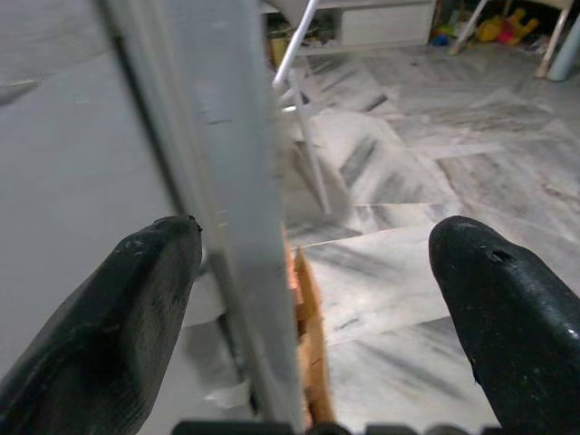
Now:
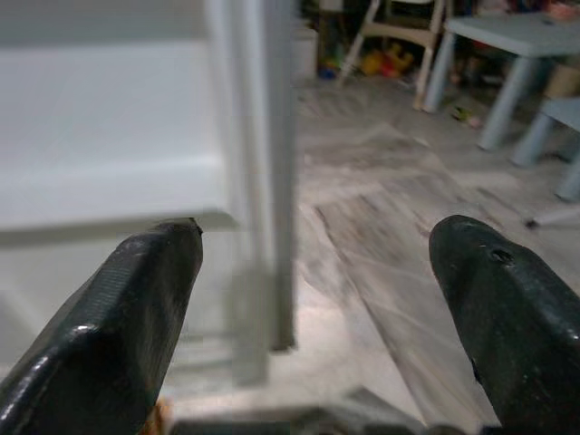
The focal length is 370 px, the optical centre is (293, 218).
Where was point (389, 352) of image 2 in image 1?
hidden
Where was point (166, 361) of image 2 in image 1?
on the gripper
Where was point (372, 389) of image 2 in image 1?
hidden
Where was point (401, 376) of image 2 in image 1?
hidden
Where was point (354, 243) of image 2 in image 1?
[476, 194]
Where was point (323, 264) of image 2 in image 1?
[447, 207]
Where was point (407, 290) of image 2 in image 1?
[531, 238]
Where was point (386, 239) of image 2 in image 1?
[509, 193]
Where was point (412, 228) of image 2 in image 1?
[537, 186]
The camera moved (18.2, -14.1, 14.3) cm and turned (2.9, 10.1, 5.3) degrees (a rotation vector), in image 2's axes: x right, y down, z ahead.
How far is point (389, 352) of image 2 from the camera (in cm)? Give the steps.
In image 1: hidden, so can't triangulate
Depth ≈ 88.4 cm
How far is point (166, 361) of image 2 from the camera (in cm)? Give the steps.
In image 1: it moves with the camera, so can't triangulate
Depth ≈ 8.0 cm
